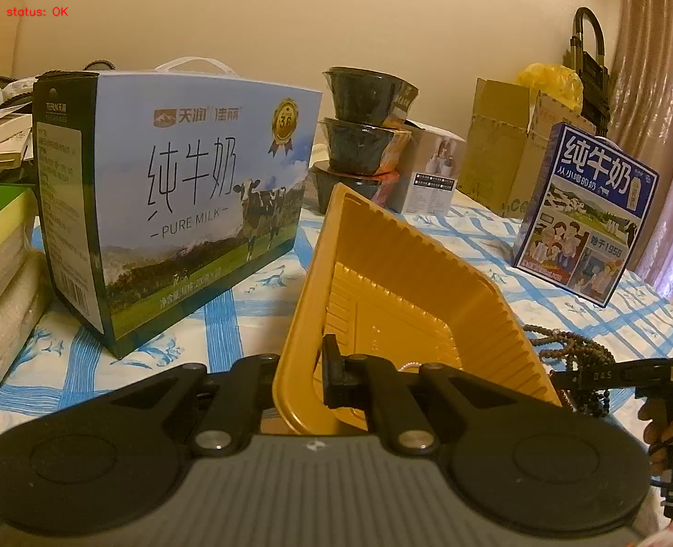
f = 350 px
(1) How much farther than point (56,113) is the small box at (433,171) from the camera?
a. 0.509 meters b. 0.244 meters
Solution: a
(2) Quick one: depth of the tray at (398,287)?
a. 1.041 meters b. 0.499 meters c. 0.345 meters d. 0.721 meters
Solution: c
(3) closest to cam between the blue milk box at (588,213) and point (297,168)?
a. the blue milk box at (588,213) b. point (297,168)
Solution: b
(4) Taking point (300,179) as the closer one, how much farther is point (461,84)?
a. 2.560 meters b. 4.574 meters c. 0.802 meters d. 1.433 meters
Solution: c
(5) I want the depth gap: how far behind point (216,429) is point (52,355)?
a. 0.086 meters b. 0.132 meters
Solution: b
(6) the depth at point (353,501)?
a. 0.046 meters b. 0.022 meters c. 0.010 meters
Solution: a
